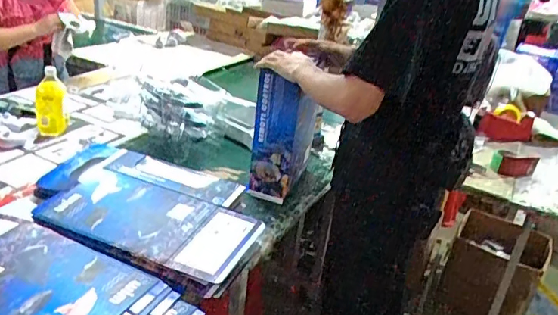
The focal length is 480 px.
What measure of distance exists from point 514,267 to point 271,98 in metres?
1.222

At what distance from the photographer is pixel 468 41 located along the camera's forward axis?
2.981 ft

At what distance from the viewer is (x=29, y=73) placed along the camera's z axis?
1.957 metres

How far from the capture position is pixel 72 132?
62.69 inches

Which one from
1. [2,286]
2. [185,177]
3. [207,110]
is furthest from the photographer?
[207,110]

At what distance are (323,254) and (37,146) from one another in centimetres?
112.0

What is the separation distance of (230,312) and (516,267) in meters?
1.171

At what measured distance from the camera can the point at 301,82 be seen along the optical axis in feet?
3.436

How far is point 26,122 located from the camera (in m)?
1.566

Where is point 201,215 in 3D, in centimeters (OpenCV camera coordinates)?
(-17.6, 13.1, 109.3)

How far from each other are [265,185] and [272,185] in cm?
1.9

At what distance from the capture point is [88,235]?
1018mm

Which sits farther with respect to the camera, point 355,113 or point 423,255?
point 423,255

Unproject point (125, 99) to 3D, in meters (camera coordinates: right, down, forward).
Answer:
(-0.582, -0.219, 1.824)

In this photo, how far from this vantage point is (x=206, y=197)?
1.172 metres

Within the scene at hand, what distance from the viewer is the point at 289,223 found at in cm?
119.7

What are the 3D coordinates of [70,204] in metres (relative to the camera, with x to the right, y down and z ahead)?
(-0.482, 0.109, 1.116)

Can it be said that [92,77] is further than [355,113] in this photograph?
Yes

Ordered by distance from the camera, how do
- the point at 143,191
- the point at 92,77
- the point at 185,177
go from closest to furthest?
the point at 143,191
the point at 185,177
the point at 92,77

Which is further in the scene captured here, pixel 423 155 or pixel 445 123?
pixel 423 155

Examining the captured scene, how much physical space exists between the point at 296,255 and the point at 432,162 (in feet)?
2.433

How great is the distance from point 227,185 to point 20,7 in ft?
3.906

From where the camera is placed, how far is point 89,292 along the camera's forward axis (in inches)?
34.26
